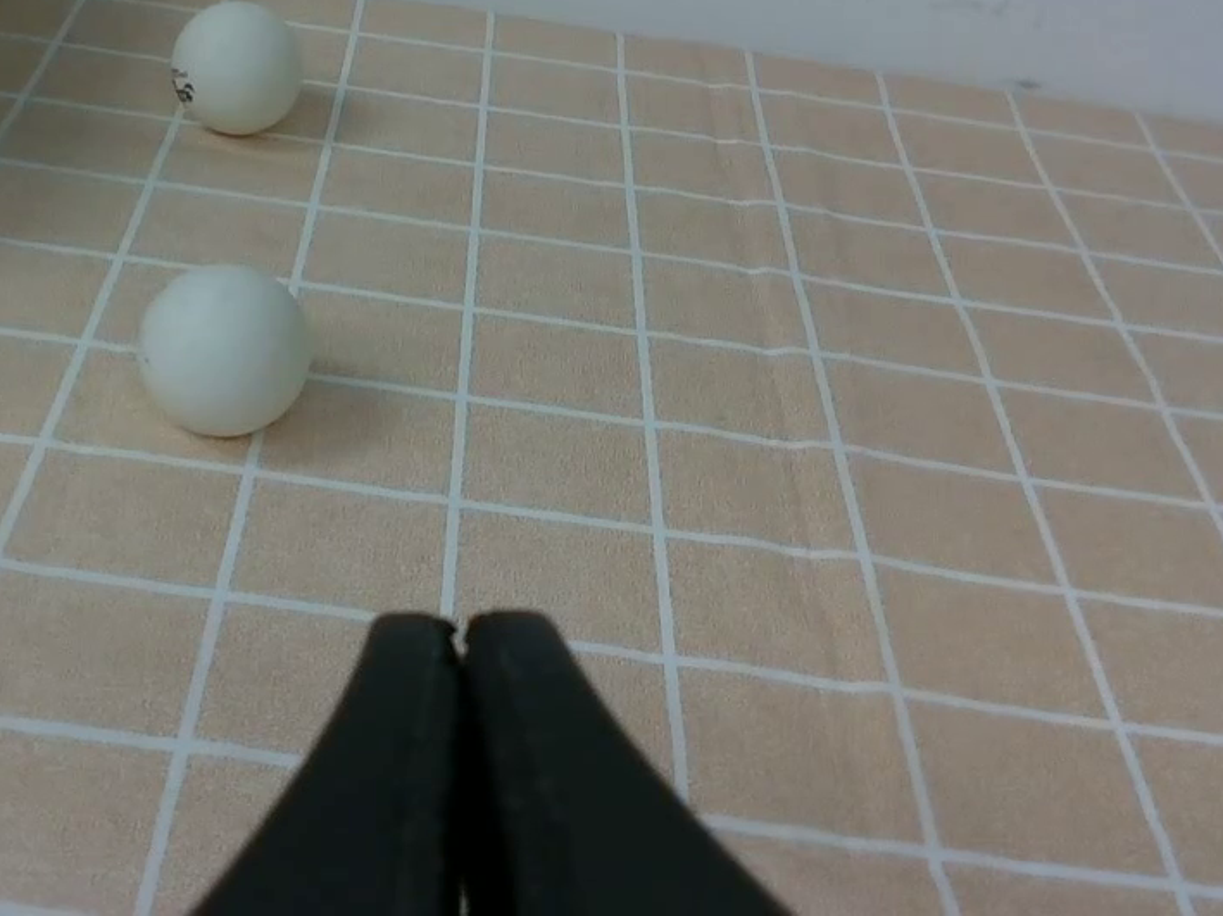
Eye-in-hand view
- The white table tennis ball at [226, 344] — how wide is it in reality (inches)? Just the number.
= 1.5
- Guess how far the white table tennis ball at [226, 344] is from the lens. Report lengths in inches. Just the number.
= 13.6
